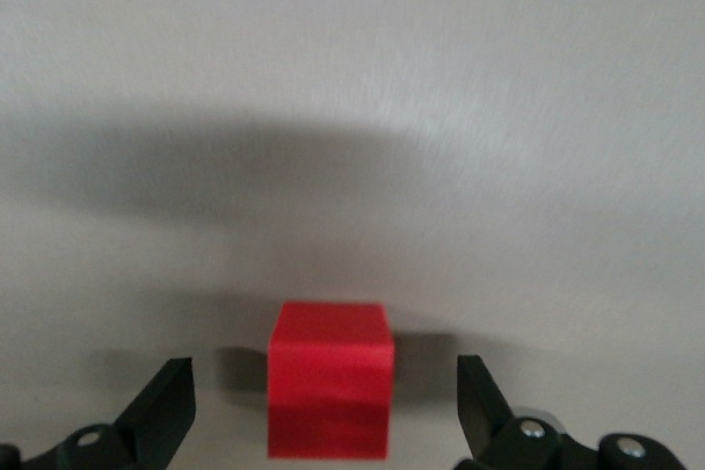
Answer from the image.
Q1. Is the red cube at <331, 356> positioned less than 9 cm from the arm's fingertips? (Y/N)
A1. Y

